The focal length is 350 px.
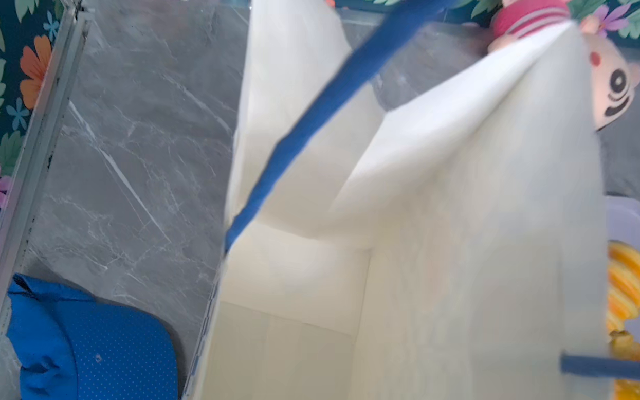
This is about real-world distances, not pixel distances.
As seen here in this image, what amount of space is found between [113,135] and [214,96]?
0.415ft

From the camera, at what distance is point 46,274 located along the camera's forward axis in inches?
12.77

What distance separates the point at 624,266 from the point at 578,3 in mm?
352

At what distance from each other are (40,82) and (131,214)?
0.841 ft

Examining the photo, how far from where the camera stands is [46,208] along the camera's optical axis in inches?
13.76

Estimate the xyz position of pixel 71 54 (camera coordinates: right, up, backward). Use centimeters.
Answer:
(-32.0, 17.3, -43.3)

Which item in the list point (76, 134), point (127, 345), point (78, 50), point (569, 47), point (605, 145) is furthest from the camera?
point (605, 145)

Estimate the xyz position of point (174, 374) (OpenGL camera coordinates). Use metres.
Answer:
(-0.137, -0.153, -0.295)

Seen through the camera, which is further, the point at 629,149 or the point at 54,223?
the point at 629,149

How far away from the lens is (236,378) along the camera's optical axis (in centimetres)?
32.0

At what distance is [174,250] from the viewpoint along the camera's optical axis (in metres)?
0.35

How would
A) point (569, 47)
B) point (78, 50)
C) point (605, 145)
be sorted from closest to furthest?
point (569, 47)
point (78, 50)
point (605, 145)

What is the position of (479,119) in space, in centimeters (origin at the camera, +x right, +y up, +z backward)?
(6.9, 3.2, -16.7)

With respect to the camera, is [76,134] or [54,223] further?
[76,134]

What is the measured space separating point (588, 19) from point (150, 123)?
1.716 feet

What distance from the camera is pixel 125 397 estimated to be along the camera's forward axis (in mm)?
271

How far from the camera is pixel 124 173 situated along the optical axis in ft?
1.24

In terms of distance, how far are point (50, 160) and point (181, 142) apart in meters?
0.15

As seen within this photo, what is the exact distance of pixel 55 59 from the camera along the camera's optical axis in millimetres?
449

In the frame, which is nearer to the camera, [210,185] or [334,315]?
[334,315]

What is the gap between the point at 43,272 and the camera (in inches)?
12.78

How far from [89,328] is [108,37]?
0.34 meters

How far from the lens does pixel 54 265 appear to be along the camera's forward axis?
1.079 feet
